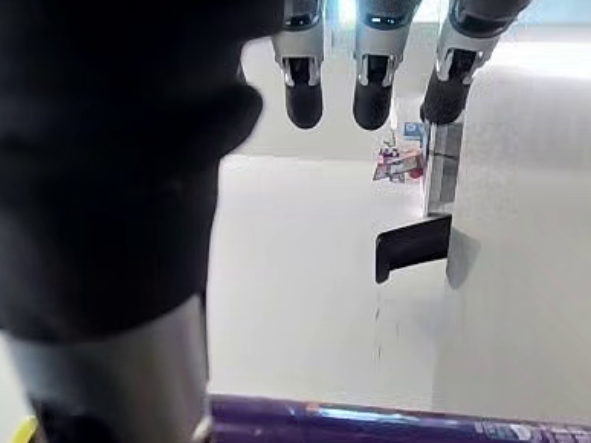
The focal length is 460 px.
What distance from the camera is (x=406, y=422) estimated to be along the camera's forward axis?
0.478 feet

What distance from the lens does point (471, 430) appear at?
5.69 inches

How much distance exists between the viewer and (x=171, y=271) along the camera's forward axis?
0.209 ft

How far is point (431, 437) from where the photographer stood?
14.0cm

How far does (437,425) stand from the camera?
0.475 ft

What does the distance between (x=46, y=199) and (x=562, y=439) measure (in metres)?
0.161

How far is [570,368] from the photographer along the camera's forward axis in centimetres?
23.9

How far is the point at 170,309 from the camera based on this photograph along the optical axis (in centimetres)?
6.7

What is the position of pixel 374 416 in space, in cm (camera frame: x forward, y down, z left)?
(14.8, 6.2, -2.6)

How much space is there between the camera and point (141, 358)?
0.068 m

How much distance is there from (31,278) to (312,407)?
0.374 feet

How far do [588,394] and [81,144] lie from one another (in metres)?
0.252

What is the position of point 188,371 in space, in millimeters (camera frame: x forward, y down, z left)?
(75, 24, 17)

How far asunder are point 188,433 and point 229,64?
61mm

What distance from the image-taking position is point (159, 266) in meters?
0.062

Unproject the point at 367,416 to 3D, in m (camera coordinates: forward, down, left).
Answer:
(0.147, 0.062, -0.023)

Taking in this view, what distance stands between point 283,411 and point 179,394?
81mm
